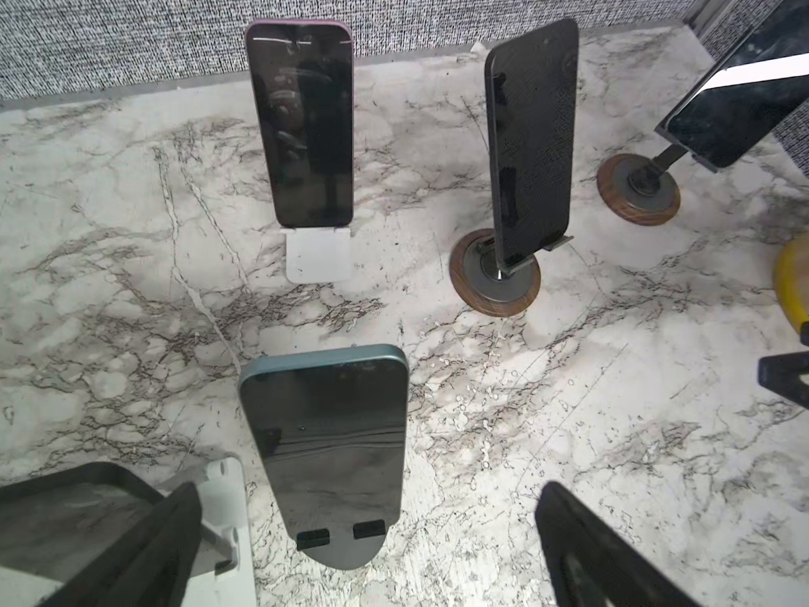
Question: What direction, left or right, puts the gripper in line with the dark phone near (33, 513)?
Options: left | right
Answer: left

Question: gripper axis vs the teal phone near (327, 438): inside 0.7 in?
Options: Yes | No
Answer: No

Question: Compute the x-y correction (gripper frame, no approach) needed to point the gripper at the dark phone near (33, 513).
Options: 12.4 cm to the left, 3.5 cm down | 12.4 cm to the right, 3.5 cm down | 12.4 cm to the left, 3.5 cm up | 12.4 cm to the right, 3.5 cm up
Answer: 12.4 cm to the left, 3.5 cm down

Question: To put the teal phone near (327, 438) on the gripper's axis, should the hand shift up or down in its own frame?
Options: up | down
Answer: down

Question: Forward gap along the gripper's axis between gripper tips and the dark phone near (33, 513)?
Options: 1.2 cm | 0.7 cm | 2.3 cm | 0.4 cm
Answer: 2.3 cm

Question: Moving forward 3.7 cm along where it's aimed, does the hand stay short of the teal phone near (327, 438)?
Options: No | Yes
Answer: Yes

